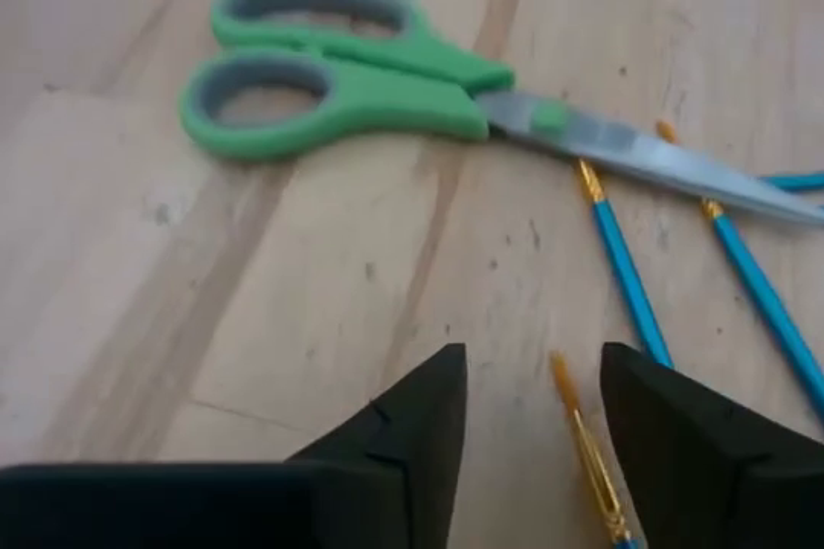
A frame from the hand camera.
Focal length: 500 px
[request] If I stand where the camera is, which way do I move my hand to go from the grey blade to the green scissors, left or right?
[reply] left
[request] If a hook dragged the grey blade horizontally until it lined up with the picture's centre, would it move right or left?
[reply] left
